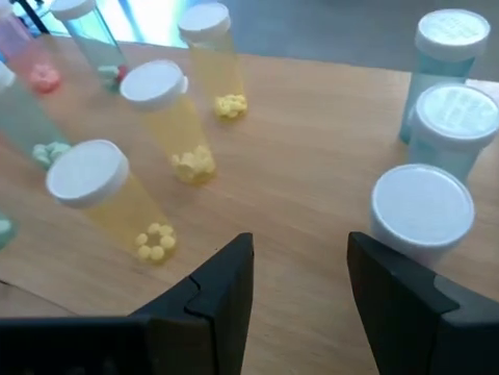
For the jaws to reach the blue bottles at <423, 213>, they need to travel 2.8 cm right, 1.9 cm up and 1.7 cm back.
